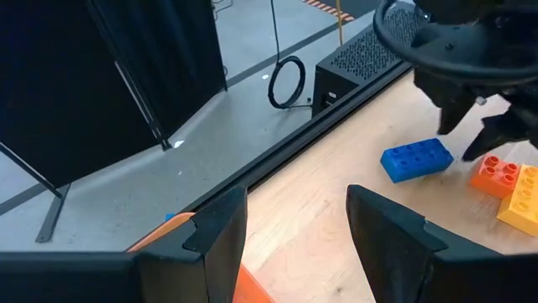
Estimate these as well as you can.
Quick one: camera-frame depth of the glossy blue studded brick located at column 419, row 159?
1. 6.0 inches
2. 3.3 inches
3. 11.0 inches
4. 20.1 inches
3.
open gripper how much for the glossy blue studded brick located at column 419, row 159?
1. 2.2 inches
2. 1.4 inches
2.
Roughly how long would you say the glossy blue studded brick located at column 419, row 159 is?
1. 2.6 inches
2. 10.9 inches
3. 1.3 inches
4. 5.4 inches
1.
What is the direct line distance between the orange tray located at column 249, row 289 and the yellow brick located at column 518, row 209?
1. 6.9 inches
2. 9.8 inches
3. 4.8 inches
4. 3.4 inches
2.
